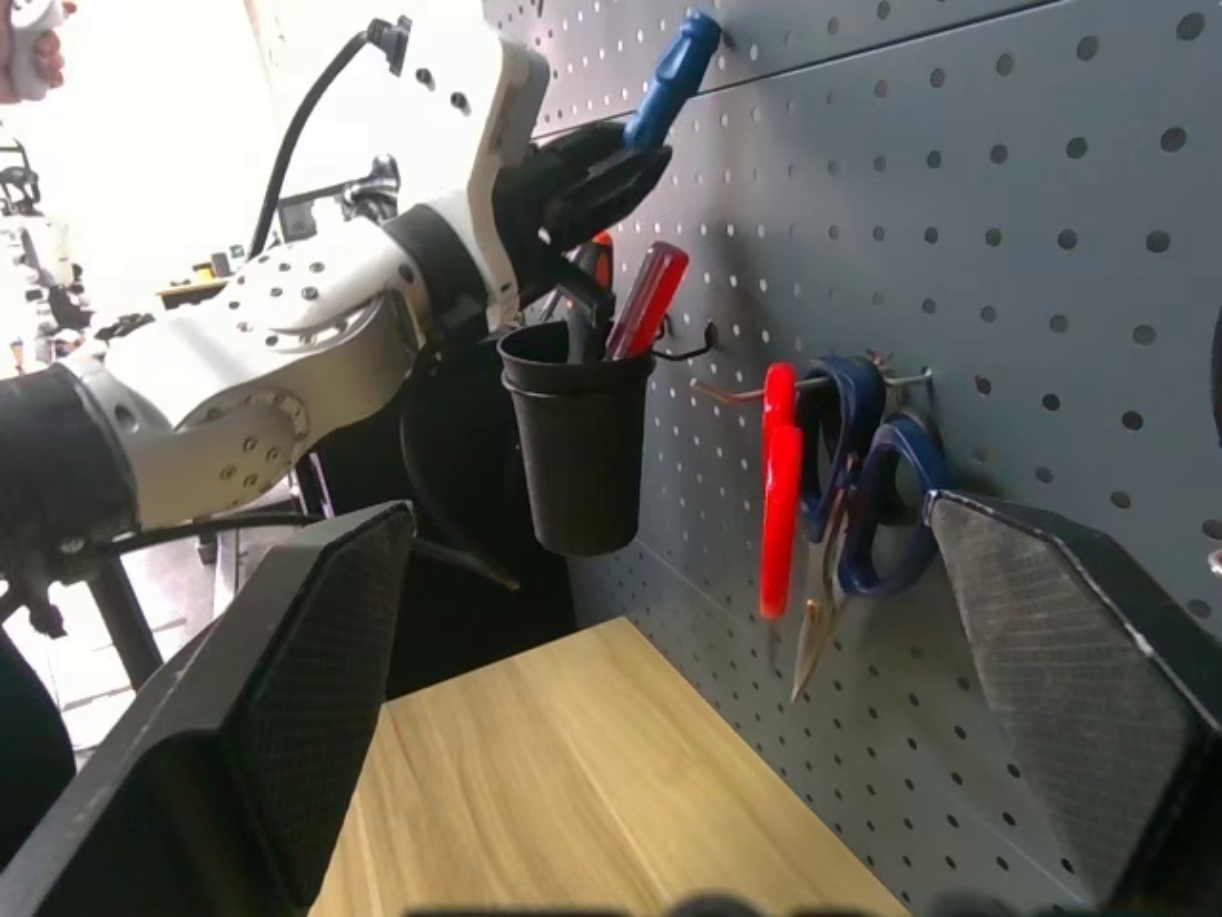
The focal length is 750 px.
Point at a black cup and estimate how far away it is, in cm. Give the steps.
Pixel: (579, 411)
Edge pixels: (520, 439), (642, 439)
Apparent span = 642 - 520 = 122 px
True span ≈ 6.4 cm
Distance = focal length · true span / apparent span = 750 · 6.4 / 122 = 39.3 cm
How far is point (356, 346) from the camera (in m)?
0.253
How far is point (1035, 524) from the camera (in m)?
0.083
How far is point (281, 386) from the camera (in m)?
0.242
